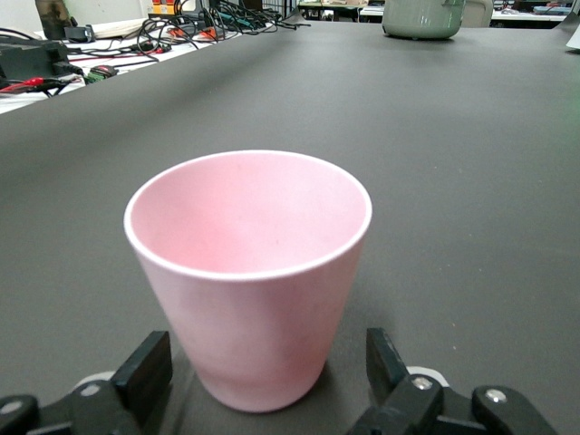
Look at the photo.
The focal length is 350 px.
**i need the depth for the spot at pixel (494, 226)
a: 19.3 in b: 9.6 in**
b

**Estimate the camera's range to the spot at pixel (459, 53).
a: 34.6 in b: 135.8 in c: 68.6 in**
a

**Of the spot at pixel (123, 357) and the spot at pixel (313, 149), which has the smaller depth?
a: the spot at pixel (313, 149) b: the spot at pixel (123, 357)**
b

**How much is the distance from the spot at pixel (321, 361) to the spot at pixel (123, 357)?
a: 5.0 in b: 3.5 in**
b

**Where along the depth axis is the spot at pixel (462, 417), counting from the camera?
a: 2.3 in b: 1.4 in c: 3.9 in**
c

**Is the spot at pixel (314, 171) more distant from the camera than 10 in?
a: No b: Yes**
a

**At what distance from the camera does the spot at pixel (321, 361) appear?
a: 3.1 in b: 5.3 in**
b

